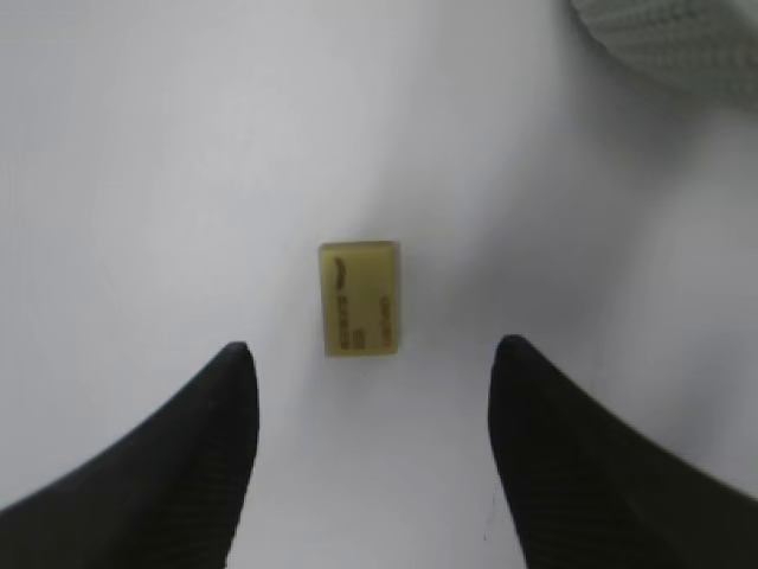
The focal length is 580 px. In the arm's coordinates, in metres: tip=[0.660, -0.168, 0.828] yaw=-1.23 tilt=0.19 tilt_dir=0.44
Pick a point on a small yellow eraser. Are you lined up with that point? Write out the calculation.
Small yellow eraser: at (359, 275)
Spot straight below the gripper: (375, 320)
Error right in the image ~ -0.004 m
Error up in the image ~ 0.013 m
Image right, in the arm's axes = (cos(yaw), sin(yaw)) = (cos(-1.23), sin(-1.23)) = (0.334, -0.942)
Image up, in the arm's axes = (-sin(yaw), cos(yaw)) = (0.942, 0.334)
Move = error right * image right + error up * image up = -0.004 * (0.334, -0.942) + 0.013 * (0.942, 0.334) = (0.011, 0.008) m
Goal = tip + move = (0.660, -0.168) + (0.011, 0.008) = (0.671, -0.160) m
Distance to move = sqrt(0.011**2 + 0.008**2) = 0.014 m
Lined up (within 0.02 m)? 0.014 < 0.02, so yes
